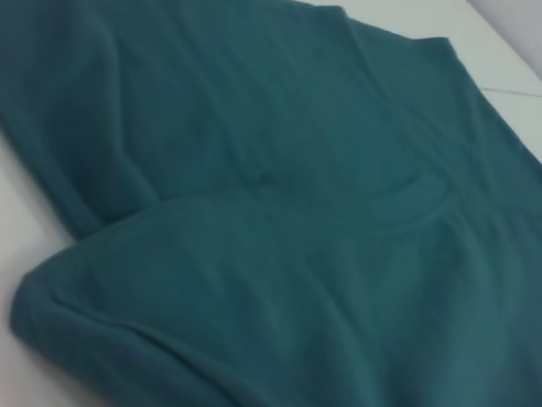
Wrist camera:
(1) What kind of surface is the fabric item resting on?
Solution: It is resting on a flat, pale, whitish surface.
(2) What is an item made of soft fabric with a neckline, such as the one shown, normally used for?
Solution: Wearing as clothing
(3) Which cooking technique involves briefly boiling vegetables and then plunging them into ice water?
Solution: Blanching
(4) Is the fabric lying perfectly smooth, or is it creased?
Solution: The fabric is creased, with several visible folds and wrinkles.
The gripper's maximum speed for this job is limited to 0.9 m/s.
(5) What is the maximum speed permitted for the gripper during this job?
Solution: 0.9 m/s
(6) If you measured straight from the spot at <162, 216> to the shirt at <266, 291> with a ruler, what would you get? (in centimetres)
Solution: 5.9
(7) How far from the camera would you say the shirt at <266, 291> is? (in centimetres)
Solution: 30.4
